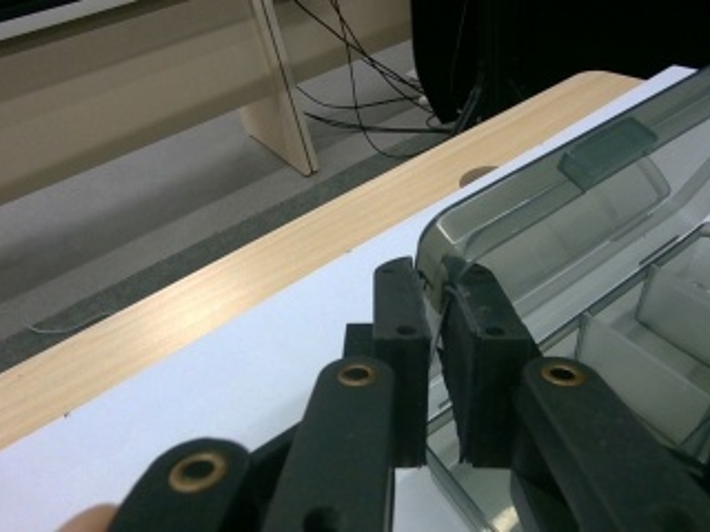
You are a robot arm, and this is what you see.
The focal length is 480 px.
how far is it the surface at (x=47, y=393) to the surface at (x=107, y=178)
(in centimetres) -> 200.7 centimetres.
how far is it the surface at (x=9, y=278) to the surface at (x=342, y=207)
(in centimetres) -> 167.2 centimetres.
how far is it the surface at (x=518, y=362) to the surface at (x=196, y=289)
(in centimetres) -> 34.7 centimetres.
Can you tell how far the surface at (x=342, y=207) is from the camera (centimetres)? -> 43.4 centimetres.
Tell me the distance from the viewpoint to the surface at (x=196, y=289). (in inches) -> 15.3 inches.
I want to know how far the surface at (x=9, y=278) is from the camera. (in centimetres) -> 166.8 centimetres.
